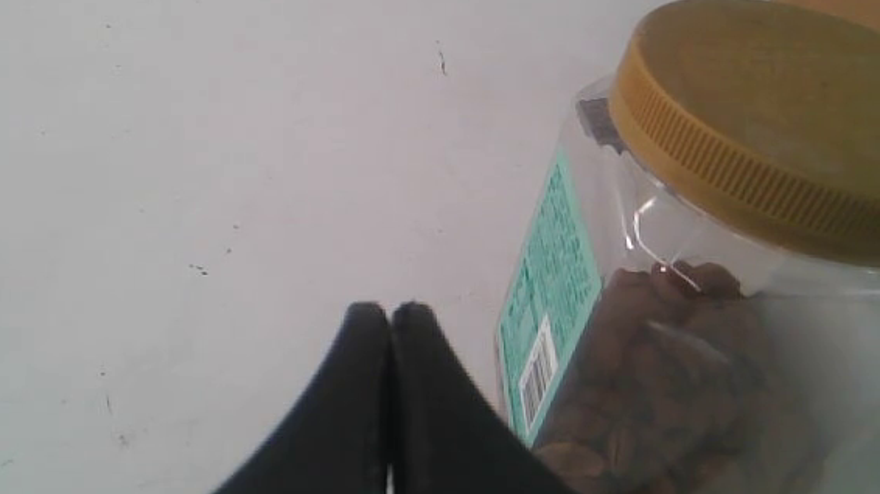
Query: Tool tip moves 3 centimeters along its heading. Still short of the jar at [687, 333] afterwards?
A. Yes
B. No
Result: A
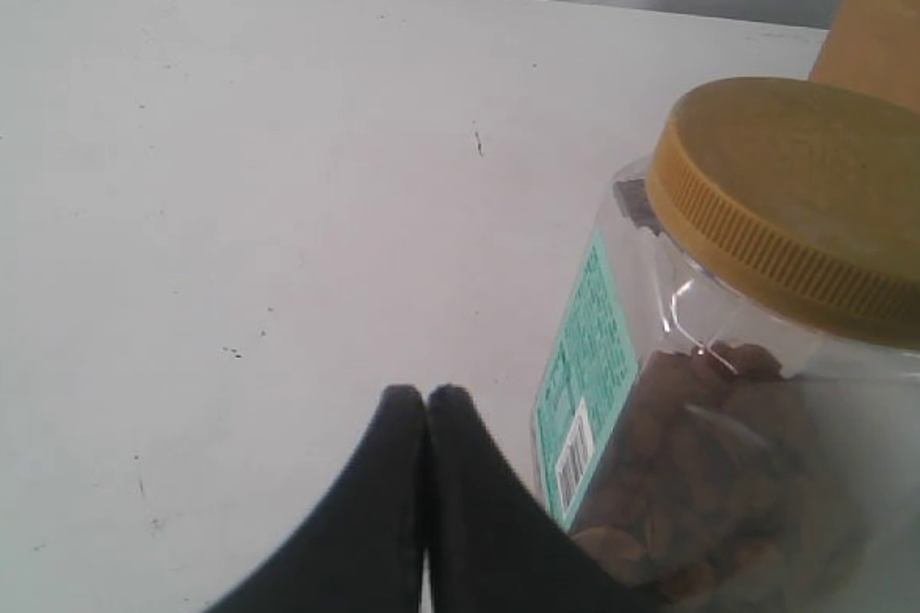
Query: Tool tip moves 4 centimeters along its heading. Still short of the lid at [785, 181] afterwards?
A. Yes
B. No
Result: A
